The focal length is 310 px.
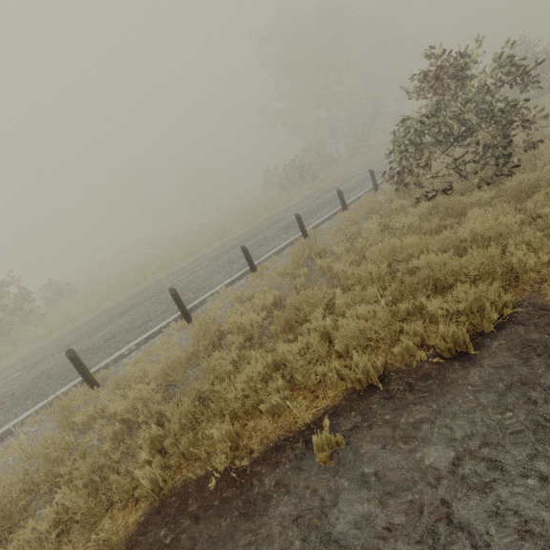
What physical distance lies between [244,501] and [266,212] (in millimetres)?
20729

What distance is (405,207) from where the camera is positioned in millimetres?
9260

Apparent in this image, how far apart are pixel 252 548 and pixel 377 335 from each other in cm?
284

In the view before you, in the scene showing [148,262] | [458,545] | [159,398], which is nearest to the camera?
[458,545]

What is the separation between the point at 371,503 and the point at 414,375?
1626 mm

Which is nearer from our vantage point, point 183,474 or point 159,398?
point 183,474

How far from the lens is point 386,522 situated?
2648 millimetres

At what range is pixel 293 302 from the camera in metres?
6.62

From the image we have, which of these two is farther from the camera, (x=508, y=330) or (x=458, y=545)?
(x=508, y=330)

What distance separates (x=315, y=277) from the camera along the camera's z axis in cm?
769

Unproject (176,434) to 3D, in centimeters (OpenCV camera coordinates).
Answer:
(-135, 218, 415)

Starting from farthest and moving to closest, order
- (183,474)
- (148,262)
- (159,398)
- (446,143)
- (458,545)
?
(148,262) > (446,143) > (159,398) > (183,474) > (458,545)

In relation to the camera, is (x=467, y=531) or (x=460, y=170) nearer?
(x=467, y=531)

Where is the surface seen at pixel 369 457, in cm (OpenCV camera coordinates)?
(98, 190, 321)

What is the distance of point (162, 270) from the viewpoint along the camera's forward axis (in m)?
18.1

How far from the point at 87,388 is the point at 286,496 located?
18.0 feet

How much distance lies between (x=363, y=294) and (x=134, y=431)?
441 centimetres

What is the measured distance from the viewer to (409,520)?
2602 mm

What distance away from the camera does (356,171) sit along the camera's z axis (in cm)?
2195

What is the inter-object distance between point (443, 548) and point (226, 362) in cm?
326

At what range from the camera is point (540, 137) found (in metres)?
10.5
